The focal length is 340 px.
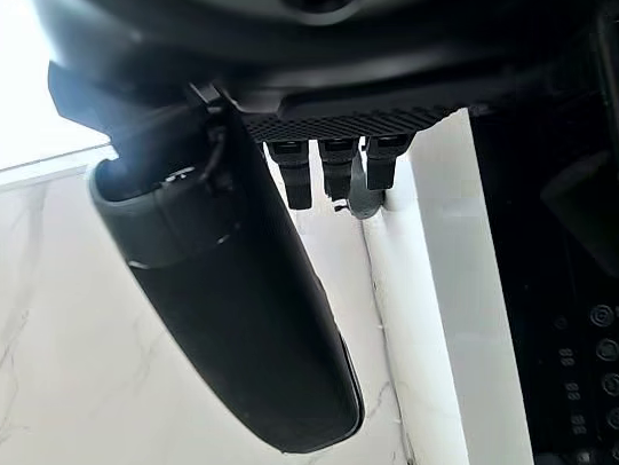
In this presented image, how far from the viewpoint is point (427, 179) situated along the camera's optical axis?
0.26 m

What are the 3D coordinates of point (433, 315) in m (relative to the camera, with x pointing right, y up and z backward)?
(0.101, -0.068, -0.288)

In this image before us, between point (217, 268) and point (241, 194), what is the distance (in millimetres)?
16

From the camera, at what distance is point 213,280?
0.228 feet

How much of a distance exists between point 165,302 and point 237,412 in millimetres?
37

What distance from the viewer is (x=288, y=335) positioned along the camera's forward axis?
0.08 metres

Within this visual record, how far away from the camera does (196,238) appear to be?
6.5 cm

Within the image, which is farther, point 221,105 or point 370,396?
point 370,396

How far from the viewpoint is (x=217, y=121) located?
6.2 centimetres

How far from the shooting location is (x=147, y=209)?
60mm

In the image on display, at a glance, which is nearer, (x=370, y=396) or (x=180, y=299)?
(x=180, y=299)

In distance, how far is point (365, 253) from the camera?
0.74m

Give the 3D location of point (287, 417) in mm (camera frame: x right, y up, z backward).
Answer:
(-6, -47, -87)

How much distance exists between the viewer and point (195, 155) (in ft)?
0.20

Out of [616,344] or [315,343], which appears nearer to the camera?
[315,343]

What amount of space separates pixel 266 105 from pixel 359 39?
2.1 cm

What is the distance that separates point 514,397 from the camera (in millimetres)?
263

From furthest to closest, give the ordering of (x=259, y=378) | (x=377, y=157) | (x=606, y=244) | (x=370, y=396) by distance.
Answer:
(x=370, y=396) > (x=606, y=244) > (x=377, y=157) > (x=259, y=378)

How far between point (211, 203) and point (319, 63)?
3.1 cm

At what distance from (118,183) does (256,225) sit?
27mm

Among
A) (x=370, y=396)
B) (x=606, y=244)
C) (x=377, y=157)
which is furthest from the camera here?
(x=370, y=396)

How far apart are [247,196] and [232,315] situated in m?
0.03

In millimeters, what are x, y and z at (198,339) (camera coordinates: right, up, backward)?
(-25, -24, -75)
